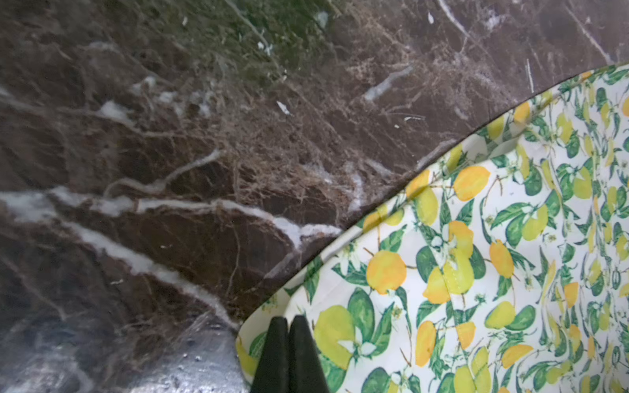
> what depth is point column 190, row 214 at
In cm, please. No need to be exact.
The camera is 11 cm from point column 190, row 214.
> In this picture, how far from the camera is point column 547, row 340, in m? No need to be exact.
Roughly 0.21 m from the viewpoint.
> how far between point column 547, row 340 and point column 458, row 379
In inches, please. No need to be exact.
roughly 3 in
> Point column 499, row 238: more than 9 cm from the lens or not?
yes
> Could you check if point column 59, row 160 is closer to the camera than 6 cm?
no
